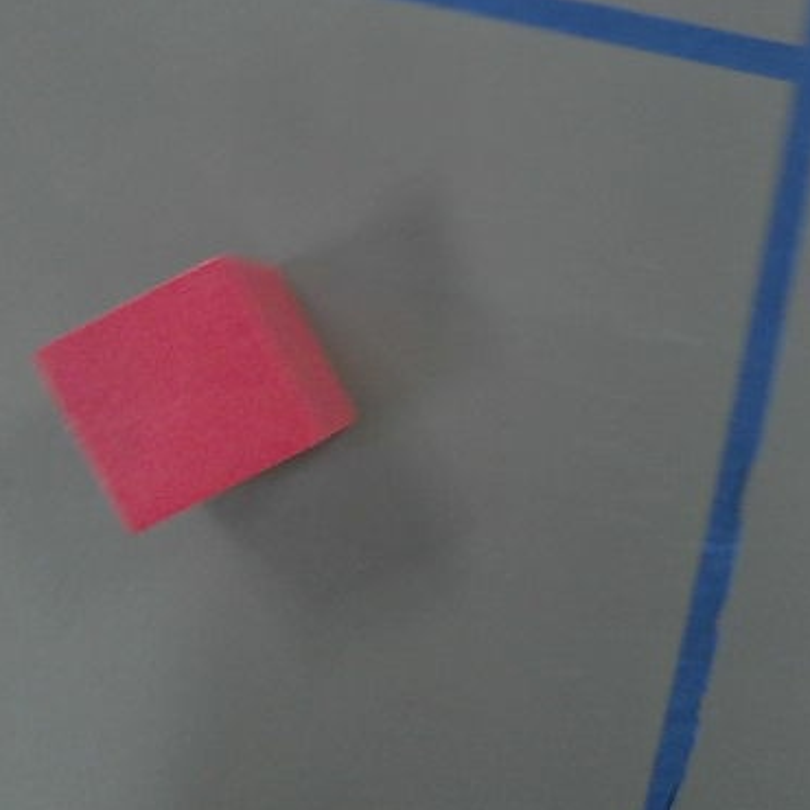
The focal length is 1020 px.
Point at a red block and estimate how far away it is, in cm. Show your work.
Pixel: (202, 384)
Edge pixels: (147, 292), (244, 481)
Span in pixels = sqrt((244 - 147)^2 + (481 - 292)^2) = 212 px
Real span: about 4.8 cm
Distance = focal length * real span / span in pixels = 1020 * 4.8 / 212 = 23.1 cm
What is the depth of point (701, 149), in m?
0.28
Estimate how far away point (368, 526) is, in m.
0.28
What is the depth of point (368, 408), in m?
0.28
